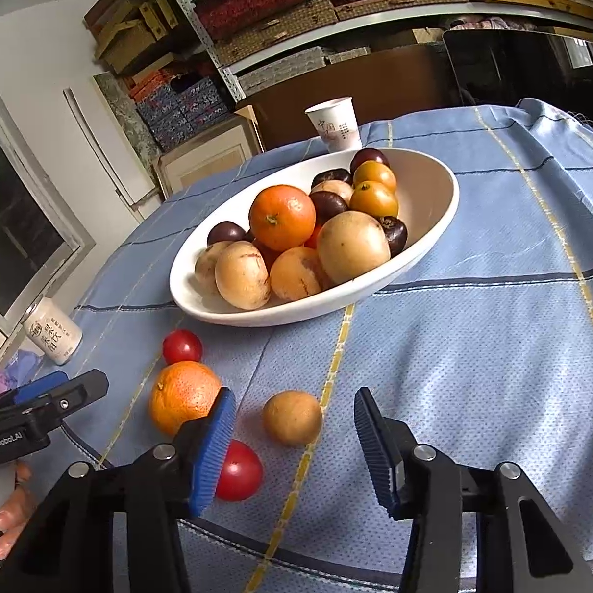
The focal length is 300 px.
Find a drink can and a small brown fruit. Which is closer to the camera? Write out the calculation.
Drink can: at (54, 335), depth: about 31.0 cm
Small brown fruit: at (293, 418), depth: about 13.2 cm
Comparison: 13.2 < 31.0
Closer: small brown fruit
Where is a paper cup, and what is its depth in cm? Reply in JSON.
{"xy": [336, 124], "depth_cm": 36.8}
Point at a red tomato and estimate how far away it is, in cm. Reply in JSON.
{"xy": [182, 346], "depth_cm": 19.8}
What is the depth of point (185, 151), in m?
1.303
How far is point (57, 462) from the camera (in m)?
0.203
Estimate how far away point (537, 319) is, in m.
0.129
